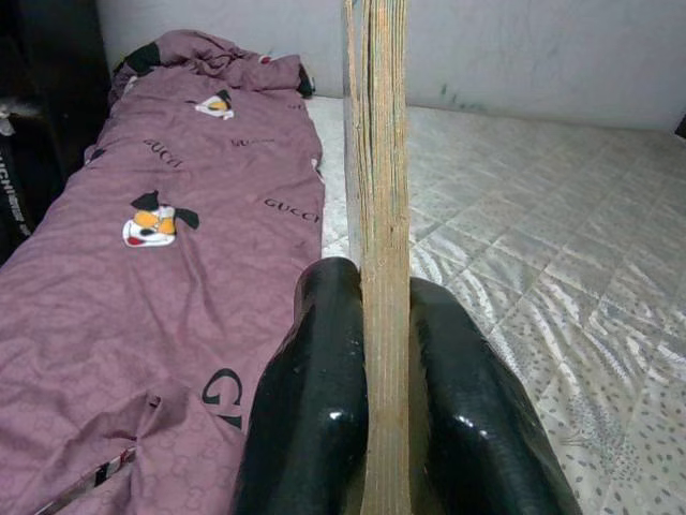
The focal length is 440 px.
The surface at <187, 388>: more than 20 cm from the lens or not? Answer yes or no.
yes
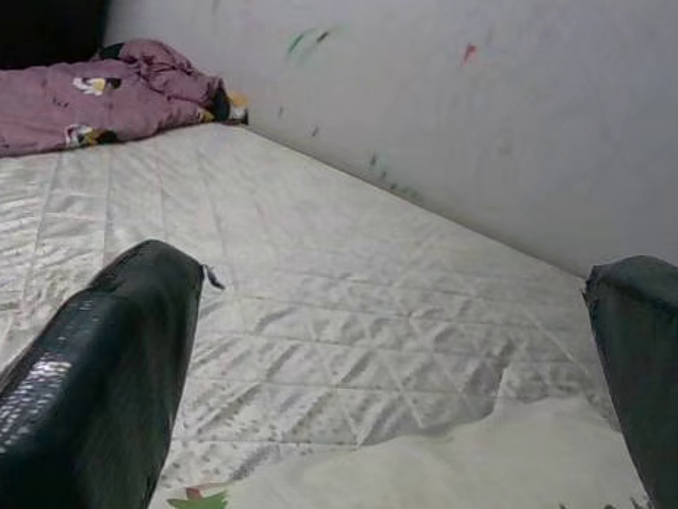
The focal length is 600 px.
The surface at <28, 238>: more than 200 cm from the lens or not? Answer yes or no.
no
